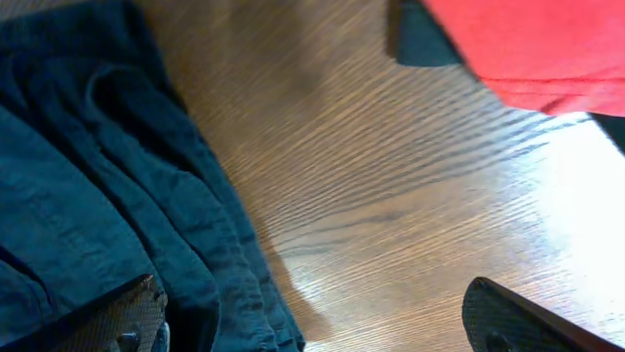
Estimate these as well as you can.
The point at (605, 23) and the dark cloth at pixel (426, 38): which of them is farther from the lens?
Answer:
the dark cloth at pixel (426, 38)
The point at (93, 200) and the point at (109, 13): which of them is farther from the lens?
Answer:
the point at (93, 200)
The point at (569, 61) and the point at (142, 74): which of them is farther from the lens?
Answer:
the point at (142, 74)
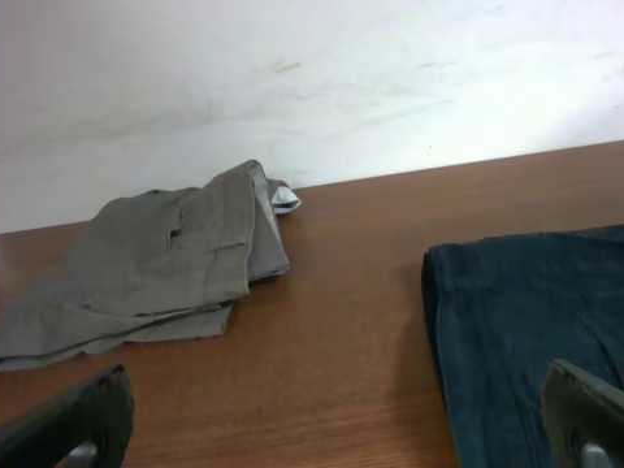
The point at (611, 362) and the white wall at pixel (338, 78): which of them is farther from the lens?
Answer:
the white wall at pixel (338, 78)
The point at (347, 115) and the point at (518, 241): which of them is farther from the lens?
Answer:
the point at (347, 115)
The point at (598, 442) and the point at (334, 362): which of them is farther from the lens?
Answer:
the point at (334, 362)
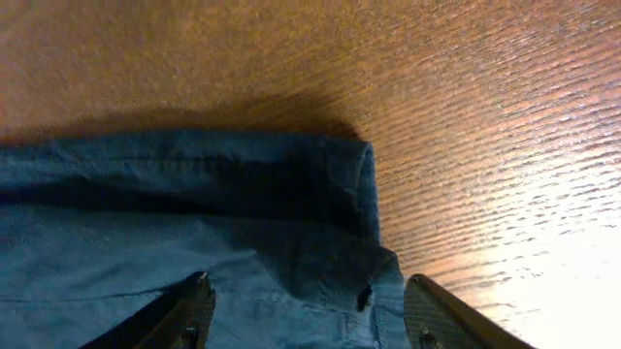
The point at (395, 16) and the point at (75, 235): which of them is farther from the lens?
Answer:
the point at (75, 235)
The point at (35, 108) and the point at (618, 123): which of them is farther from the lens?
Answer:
the point at (35, 108)
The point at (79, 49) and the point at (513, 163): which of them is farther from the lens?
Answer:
the point at (79, 49)
